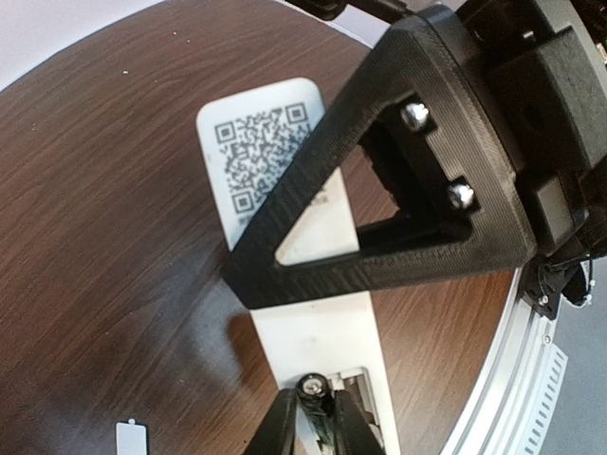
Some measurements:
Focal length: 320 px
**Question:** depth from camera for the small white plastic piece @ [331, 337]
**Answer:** 92 mm

